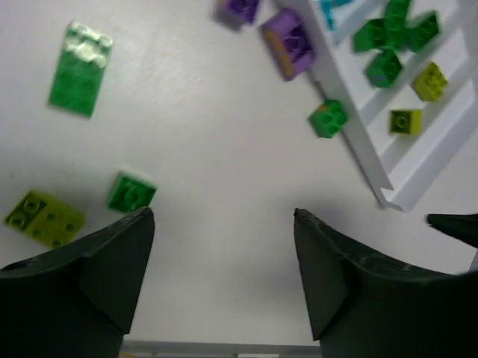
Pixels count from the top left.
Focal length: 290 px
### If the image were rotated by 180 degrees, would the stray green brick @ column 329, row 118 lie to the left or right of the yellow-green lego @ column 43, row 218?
Left.

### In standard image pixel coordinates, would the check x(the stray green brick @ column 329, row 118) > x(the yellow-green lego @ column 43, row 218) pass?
Yes.

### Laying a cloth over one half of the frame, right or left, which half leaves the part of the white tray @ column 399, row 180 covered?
Right.

